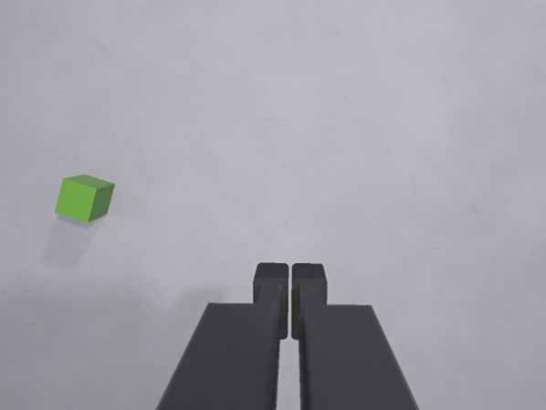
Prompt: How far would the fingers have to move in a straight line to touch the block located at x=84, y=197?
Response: 7.8 inches

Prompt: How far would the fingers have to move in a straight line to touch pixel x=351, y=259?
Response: 7.2 inches

